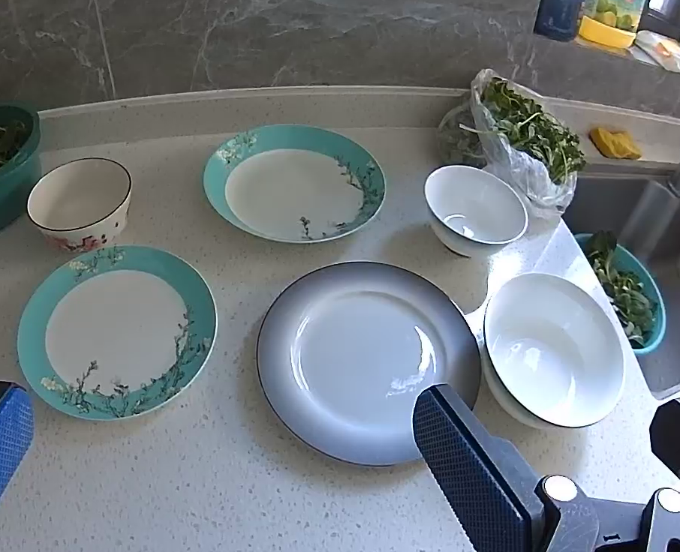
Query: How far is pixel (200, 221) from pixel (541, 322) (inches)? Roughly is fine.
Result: 17
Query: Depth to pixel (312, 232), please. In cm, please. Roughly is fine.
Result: 57
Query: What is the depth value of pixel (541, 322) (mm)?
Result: 516
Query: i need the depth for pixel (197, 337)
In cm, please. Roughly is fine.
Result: 44
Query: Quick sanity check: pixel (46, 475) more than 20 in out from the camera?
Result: No
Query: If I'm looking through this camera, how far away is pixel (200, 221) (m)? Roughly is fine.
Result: 0.56
